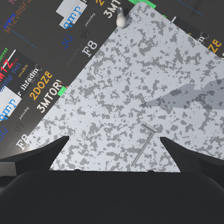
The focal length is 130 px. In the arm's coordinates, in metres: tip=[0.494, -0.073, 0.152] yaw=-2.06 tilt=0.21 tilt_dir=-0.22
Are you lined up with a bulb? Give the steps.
Bulb: at (120, 18)
Where the gripper would land: (117, 127)
Error right in the image ≈ 0.006 m
Error up in the image ≈ 0.201 m
Image right, in the arm's axes = (cos(yaw), sin(yaw)) = (cos(-2.06), sin(-2.06)) = (-0.470, -0.883)
Image up, in the arm's axes = (-sin(yaw), cos(yaw)) = (0.883, -0.470)
Move = error right × image right + error up × image up = 0.006 × (-0.470, -0.883) + 0.201 × (0.883, -0.470) = (0.175, -0.100) m
Goal = tip + move = (0.494, -0.073) + (0.175, -0.100) = (0.669, -0.173) m
Length of the move = √(0.175² + (-0.100)²) = 0.202 m
Lined up (within 0.02 m)? 0.202 ≥ 0.02, so no
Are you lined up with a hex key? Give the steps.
Hex key: at (144, 144)
Where the gripper would land: (117, 127)
Error right in the image ≈ 0.052 m
Error up in the image ≈ -0.030 m
Image right, in the arm's axes = (cos(yaw), sin(yaw)) = (cos(-2.06), sin(-2.06)) = (-0.470, -0.883)
Image up, in the arm's axes = (-sin(yaw), cos(yaw)) = (0.883, -0.470)
Move = error right × image right + error up × image up = 0.052 × (-0.470, -0.883) + (-0.030) × (0.883, -0.470) = (-0.051, -0.032) m
Goal = tip + move = (0.494, -0.073) + (-0.051, -0.032) = (0.443, -0.105) m
Length of the move = √((-0.051)² + (-0.032)²) = 0.060 m
Lined up (within 0.02 m)? 0.060 ≥ 0.02, so no
